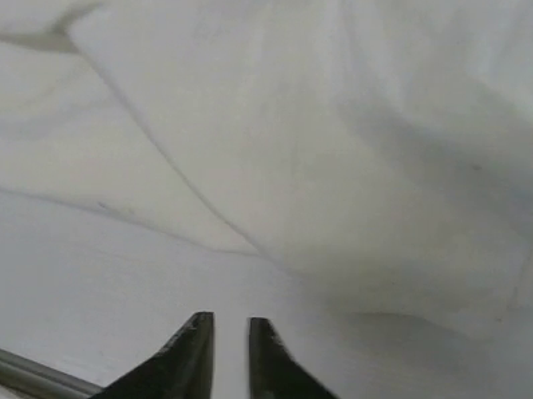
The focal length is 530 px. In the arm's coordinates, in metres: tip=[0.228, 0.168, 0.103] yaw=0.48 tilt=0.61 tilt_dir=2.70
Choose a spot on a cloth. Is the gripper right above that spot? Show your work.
Cloth: pixel (434, 127)
Where the gripper would land: (317, 238)
Error right in the image ≈ 0.041 m
Error up in the image ≈ 0.049 m
Image right, in the arm's axes = (cos(yaw), sin(yaw)) = (cos(0.48), sin(0.48)) = (0.887, 0.462)
Image up, in the arm's axes = (-sin(yaw), cos(yaw)) = (-0.462, 0.887)
Move = error right × image right + error up × image up = 0.041 × (0.887, 0.462) + 0.049 × (-0.462, 0.887) = (0.014, 0.062) m
New position = tip + move = (0.228, 0.168) + (0.014, 0.062) = (0.242, 0.230) m
Length of the move = √(0.014² + 0.062²) = 0.064 m
Lined up (within 0.02 m)? 0.064 ≥ 0.02, so no
